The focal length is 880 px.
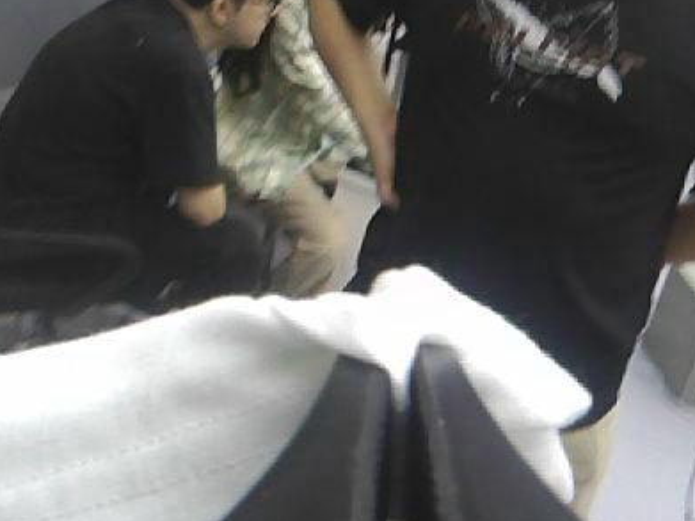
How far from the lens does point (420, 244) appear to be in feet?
3.523

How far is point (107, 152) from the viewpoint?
1810 mm

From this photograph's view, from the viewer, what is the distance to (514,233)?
38.24 inches

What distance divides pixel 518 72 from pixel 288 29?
4.131 feet

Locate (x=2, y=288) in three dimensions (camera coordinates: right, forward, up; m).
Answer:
(-0.719, 1.898, -0.056)

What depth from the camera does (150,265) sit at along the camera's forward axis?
195.7 cm

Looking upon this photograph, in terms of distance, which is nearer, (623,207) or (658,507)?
(623,207)

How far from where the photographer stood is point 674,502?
83.81 inches

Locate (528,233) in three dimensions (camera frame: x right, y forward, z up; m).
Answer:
(0.200, 0.962, 0.029)

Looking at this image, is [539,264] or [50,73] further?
[50,73]

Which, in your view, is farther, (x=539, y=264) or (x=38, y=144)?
(x=38, y=144)

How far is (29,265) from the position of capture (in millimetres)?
1875

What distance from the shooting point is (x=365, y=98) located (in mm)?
1136

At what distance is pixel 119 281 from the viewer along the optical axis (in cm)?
191.7

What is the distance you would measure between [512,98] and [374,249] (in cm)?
33.3

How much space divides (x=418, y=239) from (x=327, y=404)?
978 mm

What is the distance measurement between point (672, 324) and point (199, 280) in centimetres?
140.0

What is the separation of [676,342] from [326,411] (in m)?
2.620

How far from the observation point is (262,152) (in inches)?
91.01

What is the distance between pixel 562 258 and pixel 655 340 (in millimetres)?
1849

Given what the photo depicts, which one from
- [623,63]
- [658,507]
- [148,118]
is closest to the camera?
[623,63]

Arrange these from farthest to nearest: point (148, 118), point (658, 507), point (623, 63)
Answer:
1. point (658, 507)
2. point (148, 118)
3. point (623, 63)

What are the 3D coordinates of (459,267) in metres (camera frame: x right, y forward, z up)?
(0.133, 1.040, -0.008)
